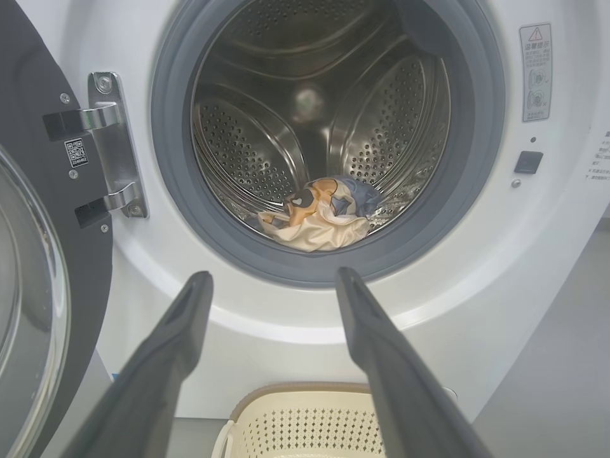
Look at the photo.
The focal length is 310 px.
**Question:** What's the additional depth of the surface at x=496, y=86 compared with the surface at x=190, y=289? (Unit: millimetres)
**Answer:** 197

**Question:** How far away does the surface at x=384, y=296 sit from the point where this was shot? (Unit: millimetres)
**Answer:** 397

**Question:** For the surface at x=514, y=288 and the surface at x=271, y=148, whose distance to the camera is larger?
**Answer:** surface at x=271, y=148

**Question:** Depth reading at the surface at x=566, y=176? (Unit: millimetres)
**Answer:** 313

